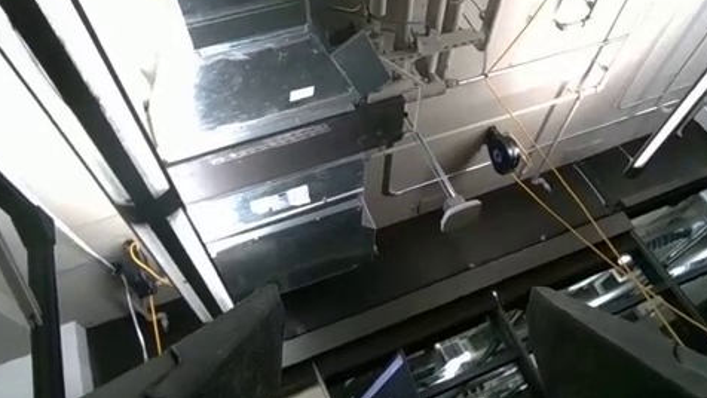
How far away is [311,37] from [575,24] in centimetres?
194.6

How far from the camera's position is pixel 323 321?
3519 millimetres

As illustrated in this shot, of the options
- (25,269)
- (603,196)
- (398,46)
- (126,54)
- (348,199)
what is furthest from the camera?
(603,196)

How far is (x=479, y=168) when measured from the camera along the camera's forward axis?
3.892m

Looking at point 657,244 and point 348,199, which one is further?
point 657,244

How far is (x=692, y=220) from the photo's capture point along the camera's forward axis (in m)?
4.646

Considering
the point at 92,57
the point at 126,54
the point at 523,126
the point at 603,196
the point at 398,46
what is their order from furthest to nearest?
the point at 603,196, the point at 523,126, the point at 398,46, the point at 126,54, the point at 92,57

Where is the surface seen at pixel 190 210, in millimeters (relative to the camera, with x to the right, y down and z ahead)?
(-821, 59, 2466)

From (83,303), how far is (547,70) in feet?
11.479

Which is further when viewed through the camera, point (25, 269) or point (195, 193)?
point (195, 193)

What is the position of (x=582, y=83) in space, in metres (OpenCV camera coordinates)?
(1.683, -0.841, 3.505)

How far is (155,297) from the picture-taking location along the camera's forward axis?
342.9 centimetres

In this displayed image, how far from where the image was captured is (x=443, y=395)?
3539 millimetres

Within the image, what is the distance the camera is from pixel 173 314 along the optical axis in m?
3.569

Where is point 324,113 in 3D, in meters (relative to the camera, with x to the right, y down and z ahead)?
(-0.134, -0.401, 2.305)

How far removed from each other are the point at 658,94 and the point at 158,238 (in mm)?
4135

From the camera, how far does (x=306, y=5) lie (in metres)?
1.685

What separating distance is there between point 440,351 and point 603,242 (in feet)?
5.768

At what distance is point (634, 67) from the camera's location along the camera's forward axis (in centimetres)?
359.7

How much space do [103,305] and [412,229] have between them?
236.2 cm

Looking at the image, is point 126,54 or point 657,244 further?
point 657,244

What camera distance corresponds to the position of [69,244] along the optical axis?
2.788 metres

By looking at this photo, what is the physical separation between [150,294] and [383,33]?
228.9 cm
